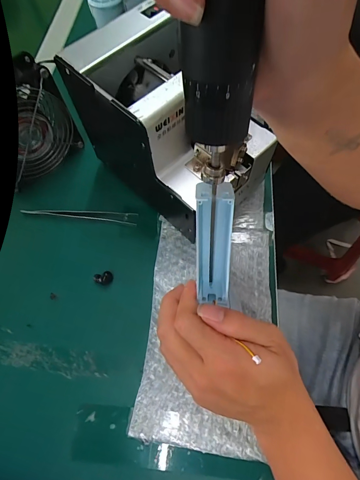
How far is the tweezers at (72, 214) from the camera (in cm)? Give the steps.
Edges: (20, 211), (137, 219)
True size across the view ≈ 14.3 cm
Size in pixels = √((137 − 20)² + (219 − 211)²) = 117 px
Focal length ≈ 290 px
Depth = focal length × true size / size in pixels = 290 × 14.3 / 117 = 35.4 cm
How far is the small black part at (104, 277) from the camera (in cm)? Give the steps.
Edges: (93, 278), (113, 278)
True size across the view ≈ 2.2 cm
Size in pixels = 113 − 93 = 20 px
Depth = focal length × true size / size in pixels = 290 × 2.2 / 20 = 31.9 cm
